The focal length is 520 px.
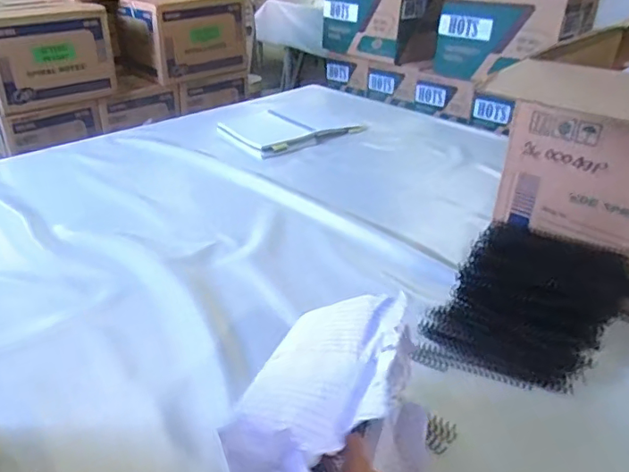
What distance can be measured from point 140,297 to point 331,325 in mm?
324

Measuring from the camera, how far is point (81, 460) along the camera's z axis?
488 mm

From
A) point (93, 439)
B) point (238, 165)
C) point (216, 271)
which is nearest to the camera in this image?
point (93, 439)

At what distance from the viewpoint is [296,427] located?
1.280 feet

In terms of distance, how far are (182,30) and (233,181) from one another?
3.323 ft

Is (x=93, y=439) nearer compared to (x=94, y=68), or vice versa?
(x=93, y=439)

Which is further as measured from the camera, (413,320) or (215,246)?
(215,246)

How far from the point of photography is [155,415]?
1.742ft

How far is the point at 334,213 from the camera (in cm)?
92.0

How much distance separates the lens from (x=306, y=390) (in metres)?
0.416

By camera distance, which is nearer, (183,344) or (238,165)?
(183,344)

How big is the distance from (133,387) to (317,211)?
46.1 cm

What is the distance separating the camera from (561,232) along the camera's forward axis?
2.346 ft

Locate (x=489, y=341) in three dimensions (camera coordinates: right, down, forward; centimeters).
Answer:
(19.8, 12.2, 63.3)

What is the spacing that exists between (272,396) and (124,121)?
157.6 cm

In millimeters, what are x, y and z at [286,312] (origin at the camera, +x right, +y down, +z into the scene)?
(-38, 100, 690)

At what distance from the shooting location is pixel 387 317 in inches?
18.62

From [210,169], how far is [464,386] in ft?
2.228

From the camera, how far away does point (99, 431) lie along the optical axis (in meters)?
0.517

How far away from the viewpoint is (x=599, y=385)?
1.894 ft

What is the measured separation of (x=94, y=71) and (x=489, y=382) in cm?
153.3

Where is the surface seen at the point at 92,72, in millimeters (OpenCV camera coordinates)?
(-718, -529, 1624)

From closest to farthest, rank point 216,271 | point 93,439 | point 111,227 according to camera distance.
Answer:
point 93,439, point 216,271, point 111,227
